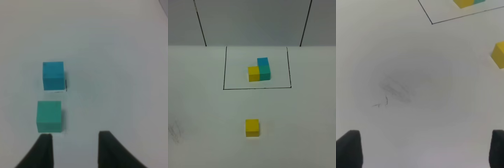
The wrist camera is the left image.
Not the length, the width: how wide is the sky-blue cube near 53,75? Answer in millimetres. My estimate is 41 millimetres.
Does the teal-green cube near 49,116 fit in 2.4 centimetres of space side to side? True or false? False.
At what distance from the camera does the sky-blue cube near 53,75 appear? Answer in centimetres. 41.0 centimetres or so.
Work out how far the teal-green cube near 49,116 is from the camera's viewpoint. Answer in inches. Looks like 14.2 inches.
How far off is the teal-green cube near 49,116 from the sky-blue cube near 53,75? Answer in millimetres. Best guess: 85 millimetres.
